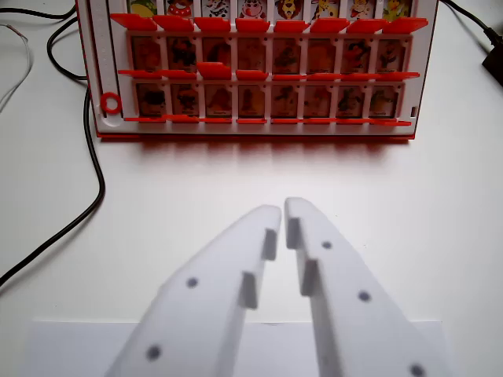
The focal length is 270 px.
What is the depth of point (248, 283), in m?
0.07
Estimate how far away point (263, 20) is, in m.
0.22
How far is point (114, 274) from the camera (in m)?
0.21
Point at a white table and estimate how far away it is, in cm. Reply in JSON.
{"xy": [440, 181], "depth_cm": 25.5}
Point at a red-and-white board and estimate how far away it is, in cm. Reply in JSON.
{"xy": [258, 129], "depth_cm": 26.3}
